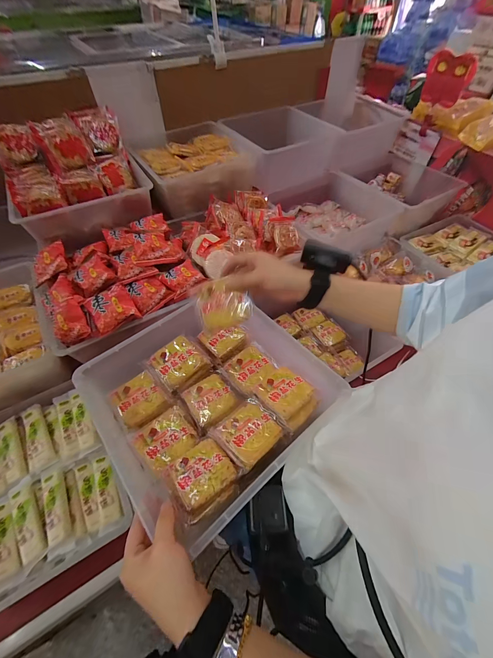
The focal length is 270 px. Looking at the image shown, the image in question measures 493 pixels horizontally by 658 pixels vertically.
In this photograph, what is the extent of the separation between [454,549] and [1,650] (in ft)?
2.19

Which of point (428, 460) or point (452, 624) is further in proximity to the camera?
point (428, 460)

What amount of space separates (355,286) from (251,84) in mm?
1023

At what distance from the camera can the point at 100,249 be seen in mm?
600

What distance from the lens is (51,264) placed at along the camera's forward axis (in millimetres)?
544

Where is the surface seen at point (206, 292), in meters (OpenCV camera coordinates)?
(-0.058, -0.054, 0.387)

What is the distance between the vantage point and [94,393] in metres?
0.40

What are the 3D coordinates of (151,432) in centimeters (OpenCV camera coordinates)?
(-14.1, 15.4, 39.6)

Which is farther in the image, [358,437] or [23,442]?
[23,442]

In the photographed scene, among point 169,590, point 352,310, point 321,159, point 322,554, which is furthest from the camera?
point 321,159

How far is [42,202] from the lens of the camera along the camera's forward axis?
0.55 metres

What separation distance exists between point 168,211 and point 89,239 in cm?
21.9

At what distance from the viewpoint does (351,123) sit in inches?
42.62

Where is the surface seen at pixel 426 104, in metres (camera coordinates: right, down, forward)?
(0.570, -0.710, 0.844)

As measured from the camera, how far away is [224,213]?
68.9 centimetres

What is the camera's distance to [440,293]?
0.34m

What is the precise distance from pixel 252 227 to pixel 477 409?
2.033 feet

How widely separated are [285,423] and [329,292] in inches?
7.75

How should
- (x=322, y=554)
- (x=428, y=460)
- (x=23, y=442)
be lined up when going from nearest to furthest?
(x=428, y=460), (x=322, y=554), (x=23, y=442)

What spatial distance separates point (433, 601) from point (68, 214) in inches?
29.17

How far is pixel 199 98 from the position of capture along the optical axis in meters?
1.02

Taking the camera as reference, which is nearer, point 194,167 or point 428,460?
point 428,460

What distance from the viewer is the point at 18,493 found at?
17.38 inches
